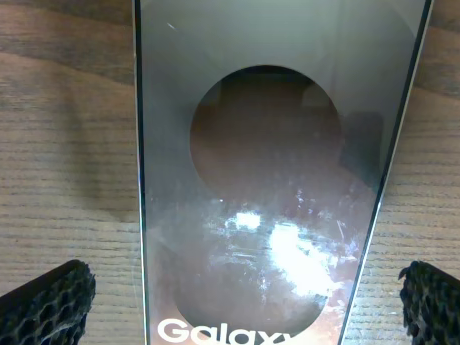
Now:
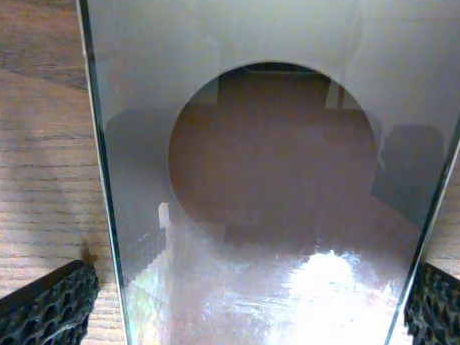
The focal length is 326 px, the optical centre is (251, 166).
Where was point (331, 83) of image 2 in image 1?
[306, 82]
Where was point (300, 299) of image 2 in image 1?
[286, 250]
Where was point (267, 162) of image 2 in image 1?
[263, 139]
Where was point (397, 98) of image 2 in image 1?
[356, 93]
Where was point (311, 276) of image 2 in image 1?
[294, 232]
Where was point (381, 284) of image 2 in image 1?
[348, 239]
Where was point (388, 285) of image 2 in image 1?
[353, 239]
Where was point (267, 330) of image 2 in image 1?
[259, 279]
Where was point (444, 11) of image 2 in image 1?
[385, 34]
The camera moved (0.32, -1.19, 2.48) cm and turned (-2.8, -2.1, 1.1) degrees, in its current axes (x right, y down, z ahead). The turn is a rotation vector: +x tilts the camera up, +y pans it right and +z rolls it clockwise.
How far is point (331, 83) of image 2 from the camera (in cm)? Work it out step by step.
Match in image 1: (306, 82)
Lens distortion: small
Without the rotation = (306, 82) rotated by (2.8, 2.1, -1.1) degrees = (317, 63)
Parallax in y = 63 − 83 = -20 px
Pixels from centre = 63 − 166 = -103 px
Depth = (focal length × move down − pixels from centre × move ahead) ÷ parallax = (326 × (-1.19) − (-103) × 2.48) ÷ (-20) = (-387.94 − (-255.44)) ÷ (-20) = -132.5 ÷ (-20) = 6.6 cm
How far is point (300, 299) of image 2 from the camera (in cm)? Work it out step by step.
Match in image 1: (286, 250)
Lens distortion: small
Without the rotation = (286, 250) rotated by (2.8, 2.1, -1.1) degrees = (299, 233)
Parallax in y = 233 − 299 = -66 px
Pixels from centre = 233 − 166 = 67 px
Depth = (focal length × move down − pixels from centre × move ahead) ÷ parallax = (326 × (-1.19) − 67 × 2.48) ÷ (-66) = (-387.94 − 166.16) ÷ (-66) = -554.1 ÷ (-66) = 8.4 cm
